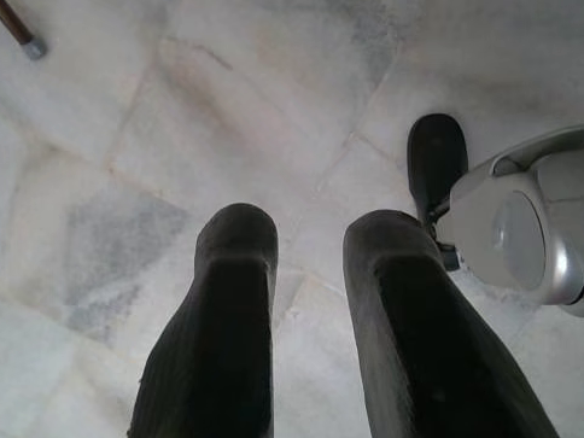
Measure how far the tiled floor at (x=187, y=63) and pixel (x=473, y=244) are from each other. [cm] 41.2cm
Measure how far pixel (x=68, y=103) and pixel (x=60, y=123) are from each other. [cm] 2.9cm
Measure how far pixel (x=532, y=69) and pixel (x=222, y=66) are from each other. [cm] 35.4cm
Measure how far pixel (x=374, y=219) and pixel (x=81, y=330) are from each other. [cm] 66.9cm
